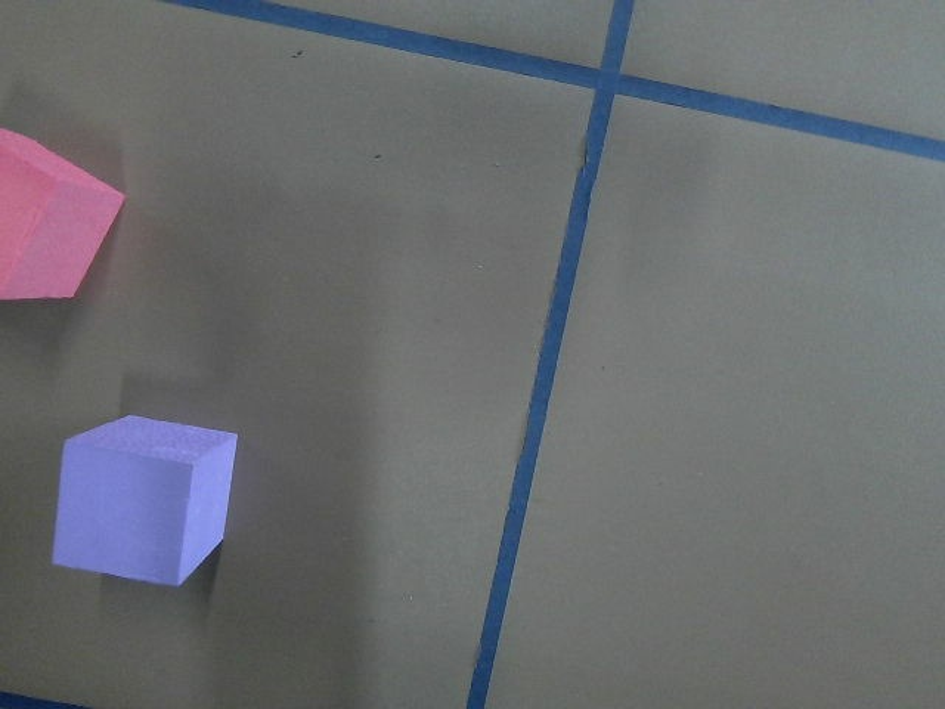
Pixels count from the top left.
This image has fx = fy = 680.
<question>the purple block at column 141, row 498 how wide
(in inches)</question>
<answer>Around 3.3 in.</answer>
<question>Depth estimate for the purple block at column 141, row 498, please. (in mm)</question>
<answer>Around 313 mm.</answer>
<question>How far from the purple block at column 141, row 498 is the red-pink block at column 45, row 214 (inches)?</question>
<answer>Around 5.3 in.</answer>
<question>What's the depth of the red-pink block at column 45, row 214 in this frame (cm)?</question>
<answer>Around 30.3 cm.</answer>
